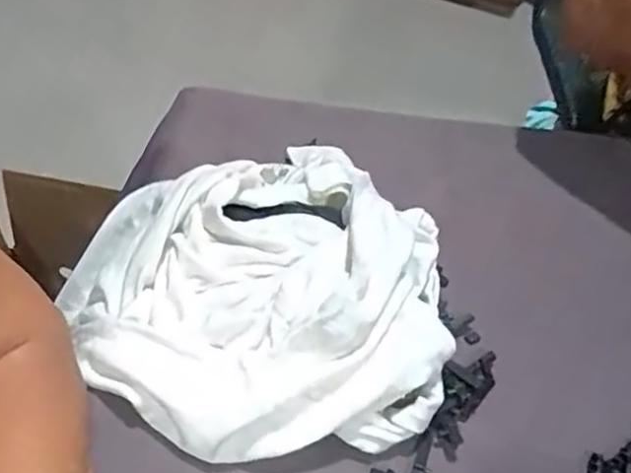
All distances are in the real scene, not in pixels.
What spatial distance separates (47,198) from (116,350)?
1.557ft

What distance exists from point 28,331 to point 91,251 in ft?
0.47

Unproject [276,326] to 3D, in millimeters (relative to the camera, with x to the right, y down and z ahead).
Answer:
(-21, 47, 341)

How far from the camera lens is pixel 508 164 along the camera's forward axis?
20.92 inches

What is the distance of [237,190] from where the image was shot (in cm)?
40.8

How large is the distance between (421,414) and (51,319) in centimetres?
18.9

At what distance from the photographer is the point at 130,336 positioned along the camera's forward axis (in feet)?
1.11

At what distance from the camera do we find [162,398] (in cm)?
31.5

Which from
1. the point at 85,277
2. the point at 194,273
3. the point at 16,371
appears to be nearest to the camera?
the point at 16,371

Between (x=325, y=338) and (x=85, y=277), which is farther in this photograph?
(x=85, y=277)

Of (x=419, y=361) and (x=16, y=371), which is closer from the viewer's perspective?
(x=16, y=371)

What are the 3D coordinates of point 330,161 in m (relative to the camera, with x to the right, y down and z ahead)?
(0.009, -0.049, 0.455)

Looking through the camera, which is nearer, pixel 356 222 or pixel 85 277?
pixel 356 222

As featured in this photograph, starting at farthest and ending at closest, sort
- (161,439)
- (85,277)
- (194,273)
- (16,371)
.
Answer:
(85,277), (194,273), (161,439), (16,371)

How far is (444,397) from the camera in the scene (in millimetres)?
344

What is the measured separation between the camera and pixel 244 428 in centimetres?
30.9

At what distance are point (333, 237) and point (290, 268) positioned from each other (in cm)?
3.8

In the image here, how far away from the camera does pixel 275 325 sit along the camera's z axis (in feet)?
1.12

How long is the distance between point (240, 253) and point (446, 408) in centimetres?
14.3

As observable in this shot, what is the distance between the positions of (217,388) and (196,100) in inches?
12.38

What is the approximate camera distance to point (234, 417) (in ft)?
1.01

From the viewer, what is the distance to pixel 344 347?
1.060ft

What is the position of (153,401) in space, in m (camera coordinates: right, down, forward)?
(-0.082, 0.084, 0.324)
